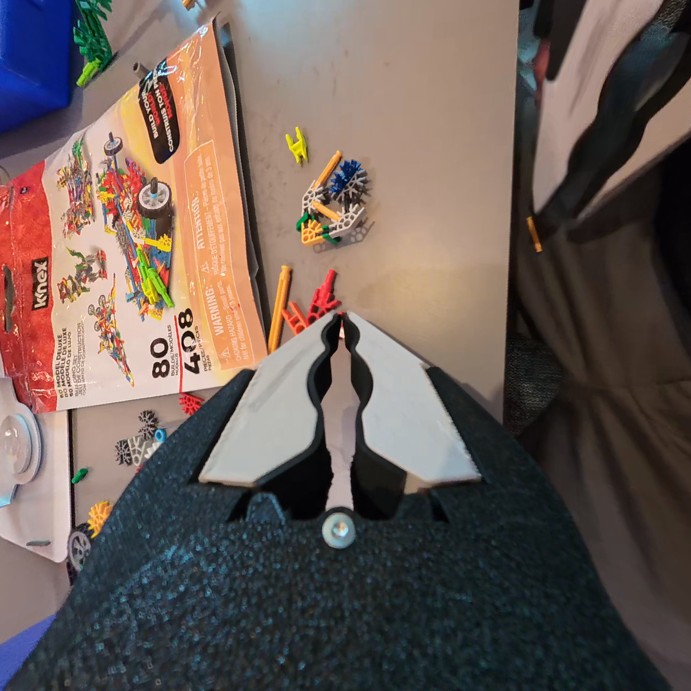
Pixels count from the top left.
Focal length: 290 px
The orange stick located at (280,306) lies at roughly 18.2cm from the camera.
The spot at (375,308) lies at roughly 16.3cm from the camera.
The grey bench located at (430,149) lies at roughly 15.1cm from the camera.
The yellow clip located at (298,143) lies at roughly 17.5cm from the camera.
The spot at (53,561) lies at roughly 29.5cm from the camera.
